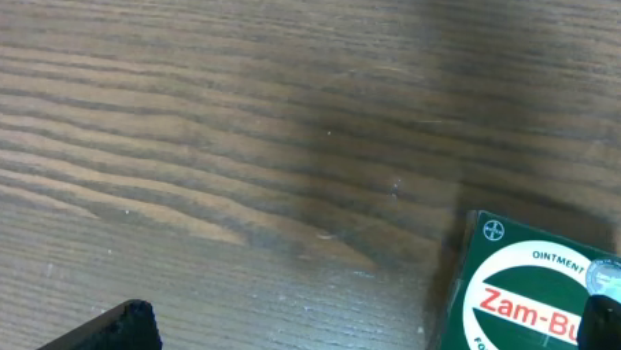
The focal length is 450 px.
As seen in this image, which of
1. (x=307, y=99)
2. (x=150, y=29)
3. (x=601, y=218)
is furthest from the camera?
(x=150, y=29)

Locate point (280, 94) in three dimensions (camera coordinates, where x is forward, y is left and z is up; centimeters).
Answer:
(21.9, 1.4, 3.9)

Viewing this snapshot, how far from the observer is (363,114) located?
8.19 inches

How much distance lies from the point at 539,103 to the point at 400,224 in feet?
0.275

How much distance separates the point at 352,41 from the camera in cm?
21.6

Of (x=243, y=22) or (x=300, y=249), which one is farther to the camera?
(x=243, y=22)

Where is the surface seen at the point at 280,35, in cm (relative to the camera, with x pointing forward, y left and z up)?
(22.5, 1.5, 7.0)

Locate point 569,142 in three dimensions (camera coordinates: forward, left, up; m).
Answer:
(0.186, -0.115, 0.015)

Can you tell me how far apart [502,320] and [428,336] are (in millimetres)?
38

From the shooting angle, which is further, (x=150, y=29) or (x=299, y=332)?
(x=150, y=29)

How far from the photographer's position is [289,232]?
0.674 ft

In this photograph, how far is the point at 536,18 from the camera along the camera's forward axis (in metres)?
0.199

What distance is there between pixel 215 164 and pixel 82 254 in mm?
77

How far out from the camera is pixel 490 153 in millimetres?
193

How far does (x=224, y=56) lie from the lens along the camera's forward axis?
22.9cm

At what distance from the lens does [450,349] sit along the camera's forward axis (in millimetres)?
159

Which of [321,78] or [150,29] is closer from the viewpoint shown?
[321,78]

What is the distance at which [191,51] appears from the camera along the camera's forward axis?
23.3 cm

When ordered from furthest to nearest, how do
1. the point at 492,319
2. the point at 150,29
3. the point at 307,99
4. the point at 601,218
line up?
1. the point at 150,29
2. the point at 307,99
3. the point at 601,218
4. the point at 492,319

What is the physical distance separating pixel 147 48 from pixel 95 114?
4.3 cm

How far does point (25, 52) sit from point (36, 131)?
4.6cm

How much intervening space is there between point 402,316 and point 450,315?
3.1 cm

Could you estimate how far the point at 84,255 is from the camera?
224mm
